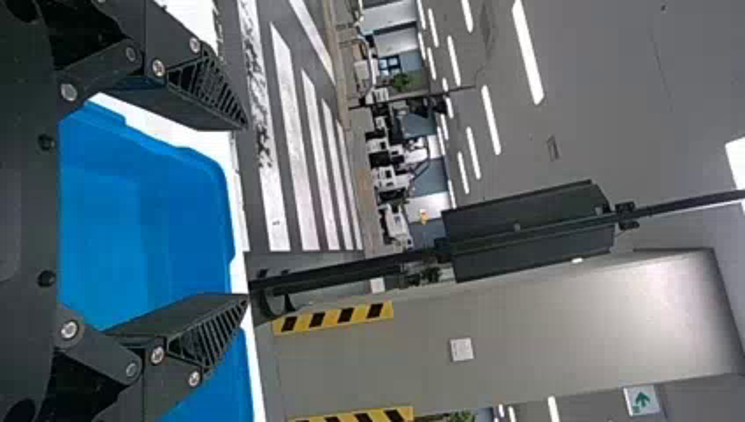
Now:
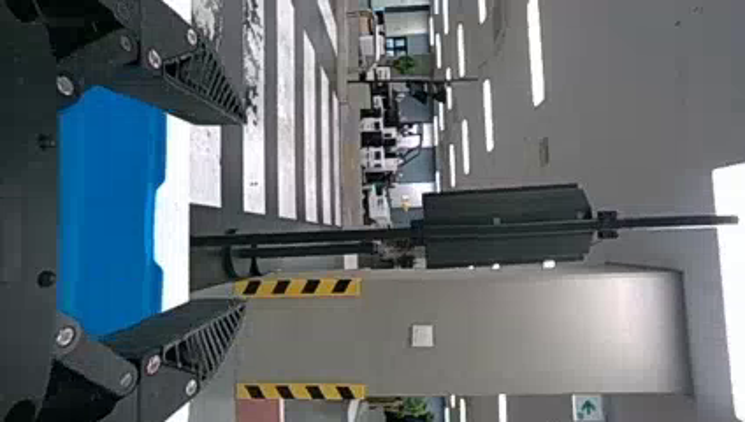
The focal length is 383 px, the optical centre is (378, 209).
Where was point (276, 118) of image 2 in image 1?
[288, 156]
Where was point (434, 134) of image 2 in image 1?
[440, 144]
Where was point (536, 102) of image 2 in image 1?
[537, 101]
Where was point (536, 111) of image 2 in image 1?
[538, 109]
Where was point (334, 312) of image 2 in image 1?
[371, 337]
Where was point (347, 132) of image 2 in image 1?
[355, 157]
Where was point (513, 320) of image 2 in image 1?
[550, 321]
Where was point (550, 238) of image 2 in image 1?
[573, 236]
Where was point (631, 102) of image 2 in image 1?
[631, 89]
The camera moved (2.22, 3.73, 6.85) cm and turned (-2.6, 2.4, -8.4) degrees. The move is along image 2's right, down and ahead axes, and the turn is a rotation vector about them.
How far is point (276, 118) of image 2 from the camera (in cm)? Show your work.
In image 1: (288, 156)
Lens distortion: small
With the camera's turn undone = (288, 156) rotated by (2.6, -2.4, 8.4) degrees = (280, 124)
Parallax in y = 124 − 118 = 6 px, too small to triangulate
Depth by eye ≈ 335.5 cm
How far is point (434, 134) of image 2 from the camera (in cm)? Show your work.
In image 1: (440, 144)
Lens distortion: small
With the camera's turn undone = (440, 144) rotated by (2.6, -2.4, 8.4) degrees = (434, 135)
Parallax in y = 135 − 134 = 1 px, too small to triangulate
Depth by eye ≈ 863.7 cm
